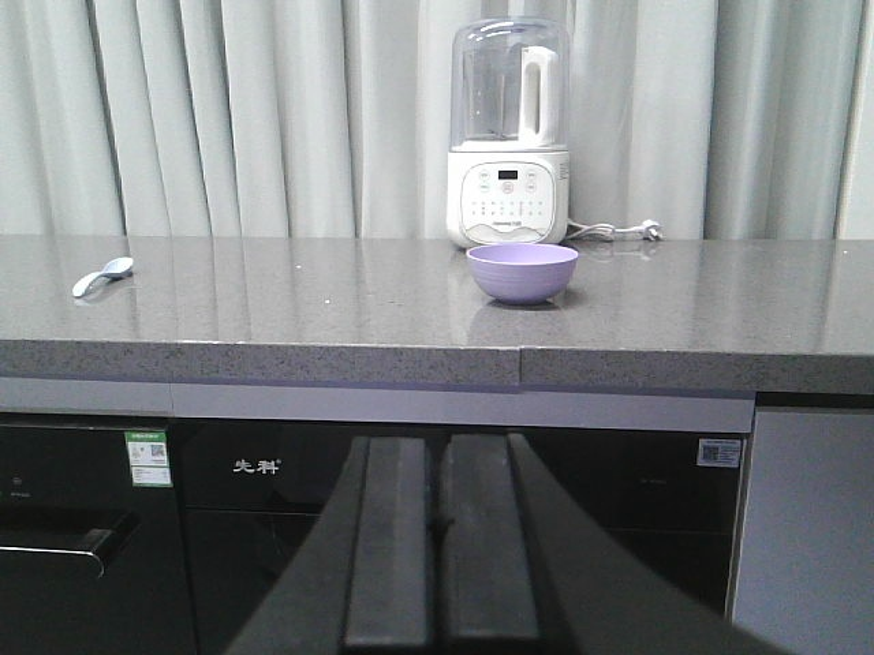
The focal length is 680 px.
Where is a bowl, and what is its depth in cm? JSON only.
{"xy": [520, 273], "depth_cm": 76.2}
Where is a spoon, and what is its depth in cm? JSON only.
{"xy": [116, 269], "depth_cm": 96.6}
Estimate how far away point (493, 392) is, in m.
0.681
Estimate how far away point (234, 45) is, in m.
1.233
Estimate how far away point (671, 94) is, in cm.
120.1
